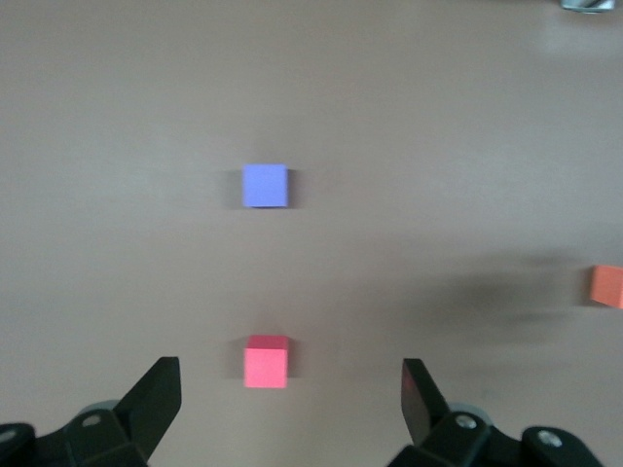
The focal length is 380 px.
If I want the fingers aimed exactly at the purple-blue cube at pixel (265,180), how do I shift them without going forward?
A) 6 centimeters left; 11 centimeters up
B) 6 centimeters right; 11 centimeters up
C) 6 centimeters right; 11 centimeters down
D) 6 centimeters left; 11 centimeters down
A)
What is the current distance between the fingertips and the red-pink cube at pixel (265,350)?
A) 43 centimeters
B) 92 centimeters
A)
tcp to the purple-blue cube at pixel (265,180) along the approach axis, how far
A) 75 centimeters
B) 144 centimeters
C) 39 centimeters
C)
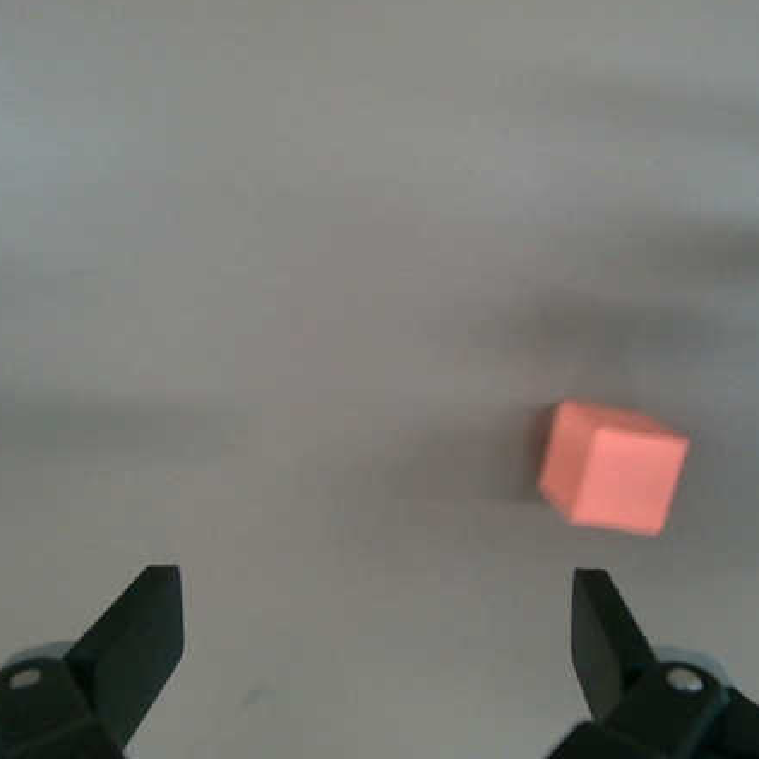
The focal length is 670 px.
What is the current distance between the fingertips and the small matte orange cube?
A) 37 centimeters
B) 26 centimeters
B)
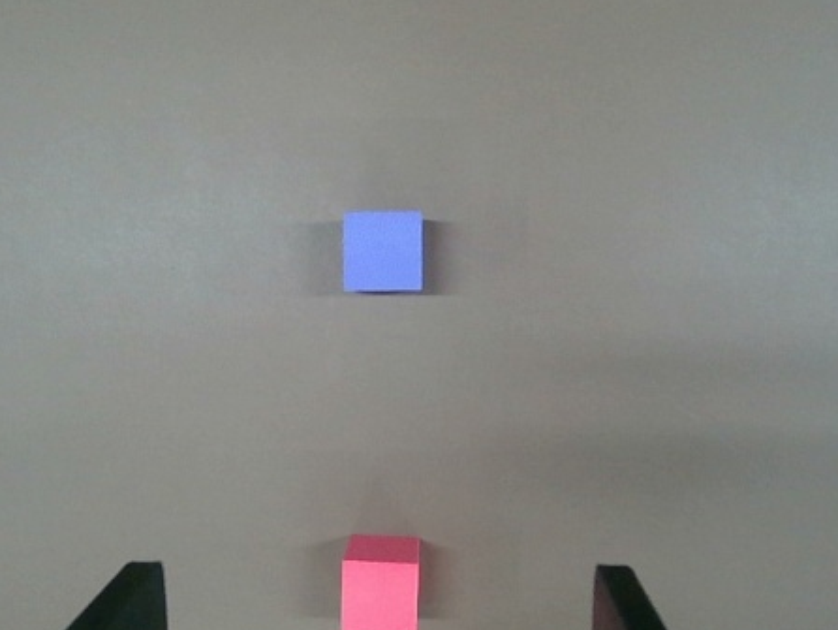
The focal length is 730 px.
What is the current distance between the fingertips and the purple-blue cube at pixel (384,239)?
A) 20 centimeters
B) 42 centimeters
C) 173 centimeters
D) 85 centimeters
B)
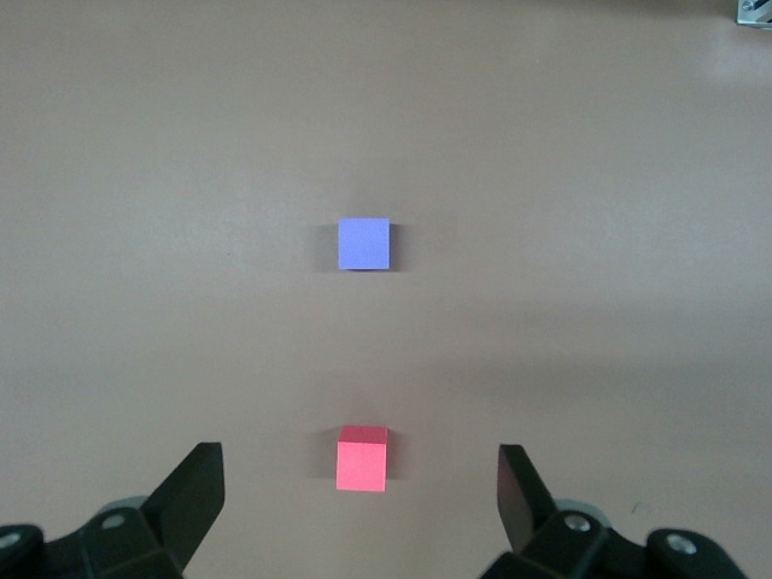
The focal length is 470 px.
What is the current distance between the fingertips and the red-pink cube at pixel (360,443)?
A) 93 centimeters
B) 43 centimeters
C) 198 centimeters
B)
